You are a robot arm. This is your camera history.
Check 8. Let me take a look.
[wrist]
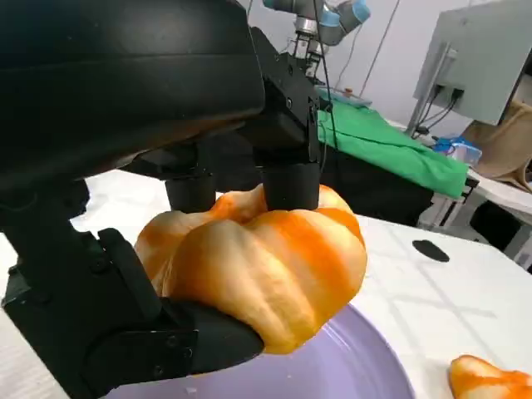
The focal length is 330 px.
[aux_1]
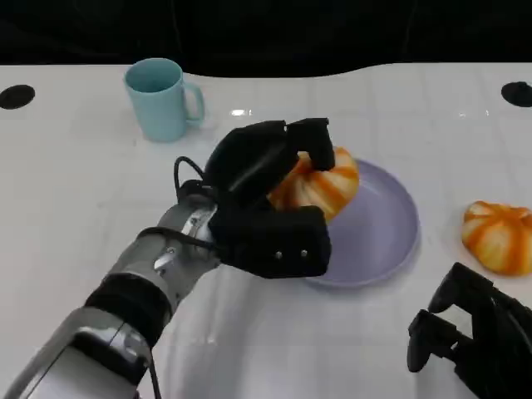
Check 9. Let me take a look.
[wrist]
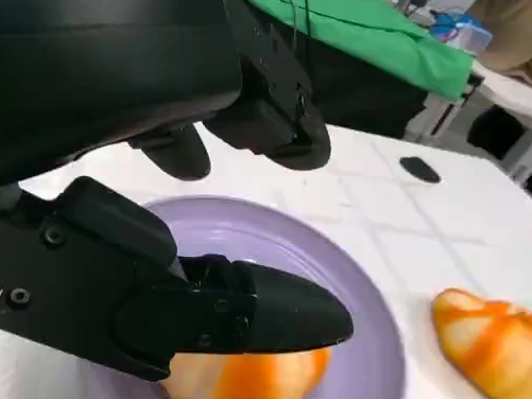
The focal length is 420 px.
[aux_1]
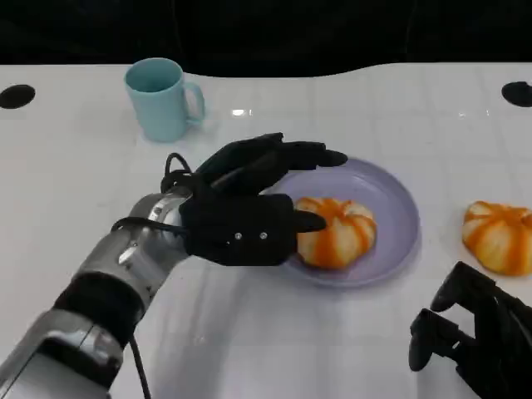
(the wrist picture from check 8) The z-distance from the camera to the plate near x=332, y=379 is 23.5 cm.
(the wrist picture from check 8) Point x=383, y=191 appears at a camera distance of 73.7 cm.
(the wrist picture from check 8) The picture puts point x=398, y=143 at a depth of 77.2 cm.
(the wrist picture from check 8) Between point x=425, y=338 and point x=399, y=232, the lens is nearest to point x=425, y=338.
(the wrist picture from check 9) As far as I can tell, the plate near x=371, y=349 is 26.7 cm from the camera.
